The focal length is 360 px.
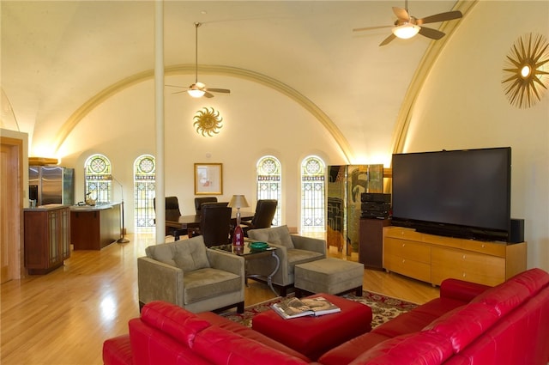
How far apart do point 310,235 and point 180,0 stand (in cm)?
612

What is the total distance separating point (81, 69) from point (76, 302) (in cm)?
500

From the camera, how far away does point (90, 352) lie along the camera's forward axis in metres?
3.15

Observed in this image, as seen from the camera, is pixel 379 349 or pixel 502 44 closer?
pixel 379 349

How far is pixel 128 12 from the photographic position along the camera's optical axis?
5.74 m

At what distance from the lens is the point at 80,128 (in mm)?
9117

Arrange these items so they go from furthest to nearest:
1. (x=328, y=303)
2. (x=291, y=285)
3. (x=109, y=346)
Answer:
(x=291, y=285), (x=328, y=303), (x=109, y=346)

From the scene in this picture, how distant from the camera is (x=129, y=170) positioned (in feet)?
30.7

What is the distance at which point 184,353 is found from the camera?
1.71m

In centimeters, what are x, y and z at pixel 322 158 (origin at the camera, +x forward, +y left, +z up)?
(970, -127, 64)

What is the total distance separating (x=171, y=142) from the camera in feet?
30.8

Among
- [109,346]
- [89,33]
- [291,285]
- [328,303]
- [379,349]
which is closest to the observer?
[379,349]

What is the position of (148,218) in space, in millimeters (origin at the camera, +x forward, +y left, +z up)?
(9617, 3331, -955)

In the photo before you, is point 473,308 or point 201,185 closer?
point 473,308

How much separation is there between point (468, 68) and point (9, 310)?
6.84 m

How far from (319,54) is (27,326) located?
19.5ft

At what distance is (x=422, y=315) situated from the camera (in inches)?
115

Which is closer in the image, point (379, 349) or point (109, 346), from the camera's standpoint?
point (379, 349)

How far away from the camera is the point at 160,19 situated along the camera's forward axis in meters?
4.33

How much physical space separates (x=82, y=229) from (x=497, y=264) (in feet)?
23.6

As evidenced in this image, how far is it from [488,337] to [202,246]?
3215mm

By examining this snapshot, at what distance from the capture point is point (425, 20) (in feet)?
12.4

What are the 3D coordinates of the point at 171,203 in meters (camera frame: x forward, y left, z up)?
(7.94, 2.24, -0.47)
